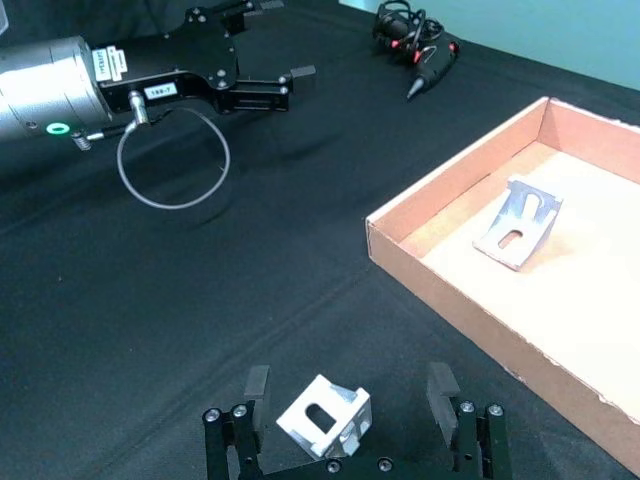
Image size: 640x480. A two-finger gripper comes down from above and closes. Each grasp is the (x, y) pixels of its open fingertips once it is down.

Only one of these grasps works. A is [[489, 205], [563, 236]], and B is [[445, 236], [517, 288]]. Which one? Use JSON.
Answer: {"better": "A", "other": "misses"}

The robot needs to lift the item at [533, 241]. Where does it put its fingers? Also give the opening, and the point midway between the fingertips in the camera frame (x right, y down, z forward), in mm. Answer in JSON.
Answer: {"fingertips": [[480, 208], [558, 249]], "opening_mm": 58, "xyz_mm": [136, -9, 268]}

